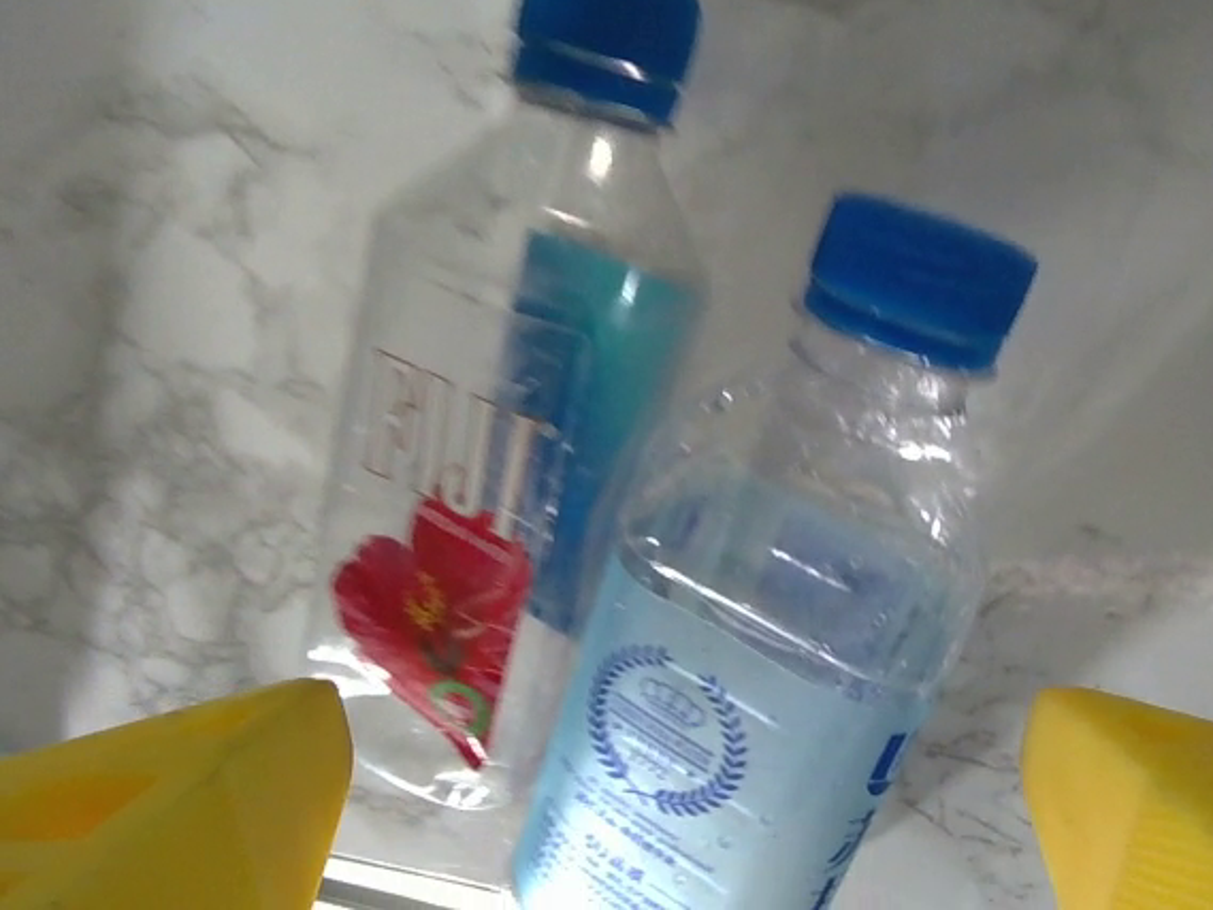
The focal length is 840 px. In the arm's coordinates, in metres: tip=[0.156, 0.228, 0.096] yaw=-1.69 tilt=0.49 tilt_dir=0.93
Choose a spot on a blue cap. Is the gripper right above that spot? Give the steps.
Blue cap: pixel (907, 280)
Going straight down, the gripper lands at: (778, 619)
Error right in the image ≈ 0.013 m
Error up in the image ≈ 0.048 m
Image right, in the arm's axes = (cos(yaw), sin(yaw)) = (cos(-1.69), sin(-1.69)) = (-0.119, -0.993)
Image up, in the arm's axes = (-sin(yaw), cos(yaw)) = (0.993, -0.119)
Move = error right · image right + error up · image up = 0.013 · (-0.119, -0.993) + 0.048 · (0.993, -0.119) = (0.046, -0.019) m
Goal = tip + move = (0.156, 0.228) + (0.046, -0.019) = (0.202, 0.209) m
Distance to move = √(0.046² + (-0.019)²) = 0.050 m
Lined up (within 0.02 m)? 0.050 ≥ 0.02, so no
